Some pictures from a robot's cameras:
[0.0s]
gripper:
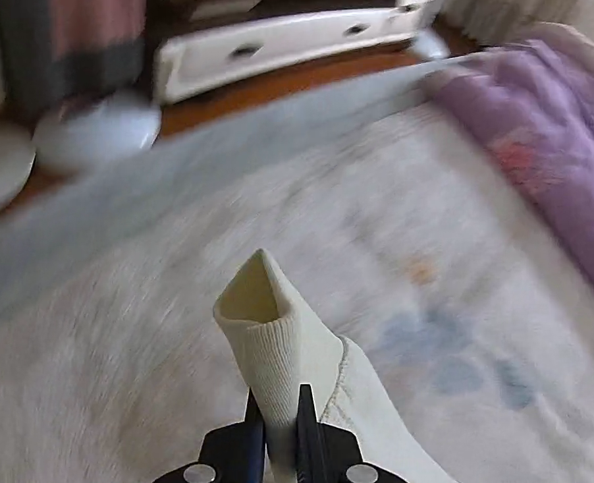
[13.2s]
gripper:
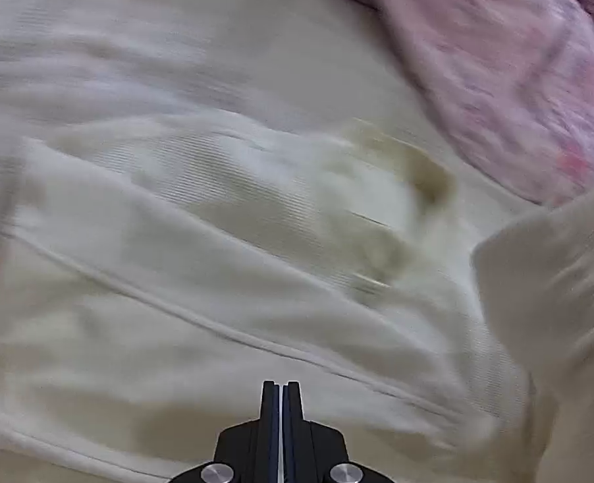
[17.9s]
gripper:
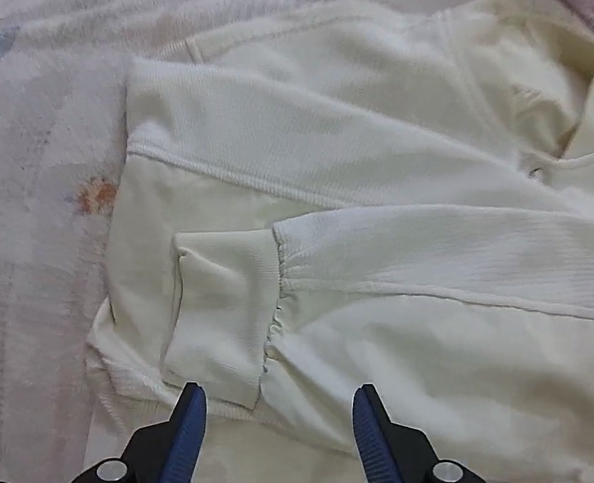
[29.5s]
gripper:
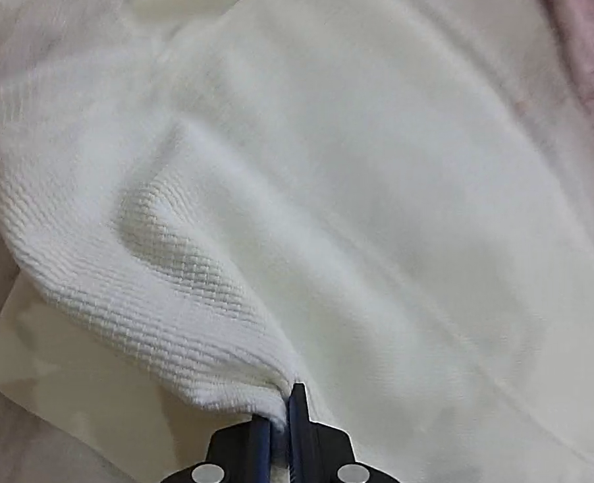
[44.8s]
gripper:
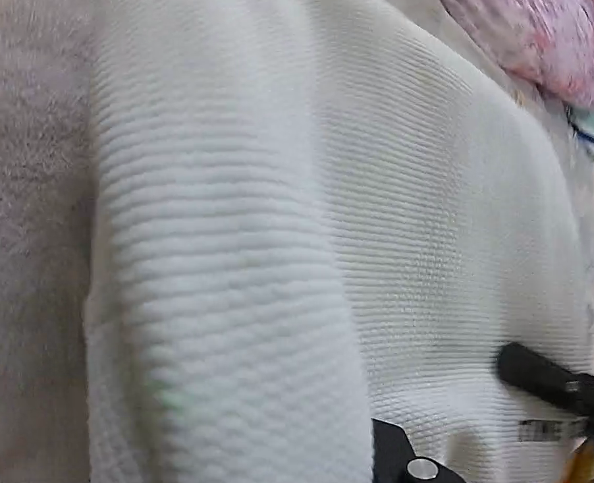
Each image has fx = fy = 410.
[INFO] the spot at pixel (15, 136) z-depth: 16.6 centimetres
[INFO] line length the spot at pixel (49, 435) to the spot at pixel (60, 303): 6.9 centimetres
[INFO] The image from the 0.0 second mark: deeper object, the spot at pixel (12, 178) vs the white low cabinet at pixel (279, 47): the white low cabinet at pixel (279, 47)
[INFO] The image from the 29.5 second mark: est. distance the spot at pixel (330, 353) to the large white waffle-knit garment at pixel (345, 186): 8.2 centimetres
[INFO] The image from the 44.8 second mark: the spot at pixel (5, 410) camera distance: 14.8 centimetres
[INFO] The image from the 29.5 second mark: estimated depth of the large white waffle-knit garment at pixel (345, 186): 20.1 centimetres
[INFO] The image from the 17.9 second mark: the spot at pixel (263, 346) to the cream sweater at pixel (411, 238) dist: 10.8 centimetres
